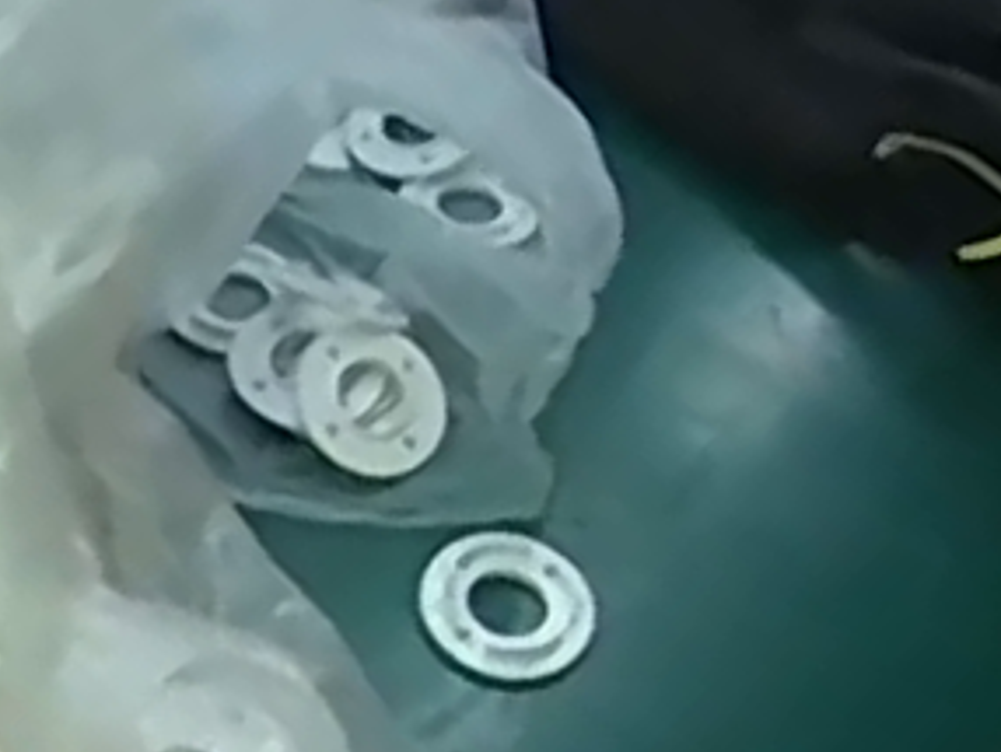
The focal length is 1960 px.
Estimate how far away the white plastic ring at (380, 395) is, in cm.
55.1
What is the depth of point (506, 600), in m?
0.508
